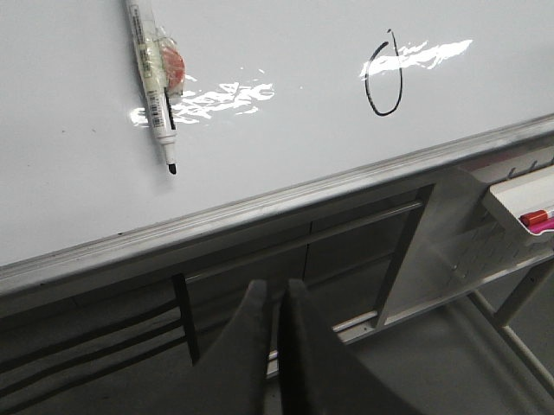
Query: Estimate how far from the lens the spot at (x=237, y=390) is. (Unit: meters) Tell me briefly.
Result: From the lens, the spot at (x=237, y=390) is about 0.066 meters away.
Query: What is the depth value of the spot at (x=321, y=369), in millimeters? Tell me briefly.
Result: The spot at (x=321, y=369) has a depth from the camera of 73 millimeters.
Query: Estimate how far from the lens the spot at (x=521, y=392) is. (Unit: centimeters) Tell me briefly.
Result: The z-distance from the camera to the spot at (x=521, y=392) is 106.0 centimeters.
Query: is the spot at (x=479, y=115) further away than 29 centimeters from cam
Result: Yes.
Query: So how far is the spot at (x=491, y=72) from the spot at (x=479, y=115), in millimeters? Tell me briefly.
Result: The Euclidean distance from the spot at (x=491, y=72) to the spot at (x=479, y=115) measures 41 millimeters.
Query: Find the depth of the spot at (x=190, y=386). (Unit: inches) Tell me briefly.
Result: The estimated depth of the spot at (x=190, y=386) from the camera is 2.6 inches.
